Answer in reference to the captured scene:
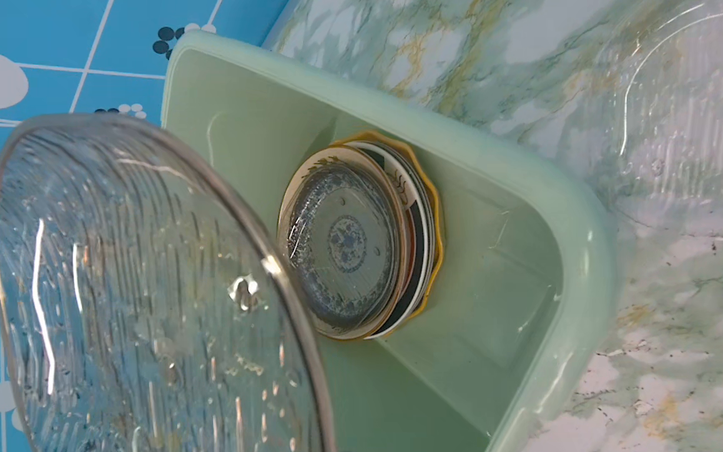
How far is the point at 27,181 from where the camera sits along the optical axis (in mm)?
130

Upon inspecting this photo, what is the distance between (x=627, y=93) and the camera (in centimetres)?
31.4

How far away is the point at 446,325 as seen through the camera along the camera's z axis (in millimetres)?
396

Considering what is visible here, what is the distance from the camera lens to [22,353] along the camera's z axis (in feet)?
0.519

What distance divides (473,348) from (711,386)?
0.151 m

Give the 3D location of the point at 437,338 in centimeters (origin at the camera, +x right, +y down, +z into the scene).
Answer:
(6.9, 9.9, 40.2)

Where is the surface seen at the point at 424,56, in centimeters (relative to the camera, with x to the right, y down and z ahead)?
(5.7, -15.0, 41.6)

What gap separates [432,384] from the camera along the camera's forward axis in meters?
0.405

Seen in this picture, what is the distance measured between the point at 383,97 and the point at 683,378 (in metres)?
0.261

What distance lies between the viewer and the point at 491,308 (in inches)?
14.53

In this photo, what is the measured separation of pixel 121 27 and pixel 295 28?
216 mm

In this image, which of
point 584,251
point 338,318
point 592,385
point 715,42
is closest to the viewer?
point 584,251

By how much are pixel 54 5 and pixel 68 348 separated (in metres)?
0.465

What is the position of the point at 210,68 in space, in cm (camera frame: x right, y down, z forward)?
(-13.0, -12.6, 34.9)

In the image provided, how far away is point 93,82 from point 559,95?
55.2cm

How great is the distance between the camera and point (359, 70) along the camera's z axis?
0.470m

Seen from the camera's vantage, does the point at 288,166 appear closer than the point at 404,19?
No

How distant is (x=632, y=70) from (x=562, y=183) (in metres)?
0.212

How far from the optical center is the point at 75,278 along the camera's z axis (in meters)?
0.132

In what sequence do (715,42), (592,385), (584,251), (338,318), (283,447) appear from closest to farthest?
(283,447) < (584,251) < (715,42) < (592,385) < (338,318)

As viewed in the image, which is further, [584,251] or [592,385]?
[592,385]

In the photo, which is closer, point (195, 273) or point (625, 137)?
point (195, 273)

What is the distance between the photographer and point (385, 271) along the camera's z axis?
1.240ft
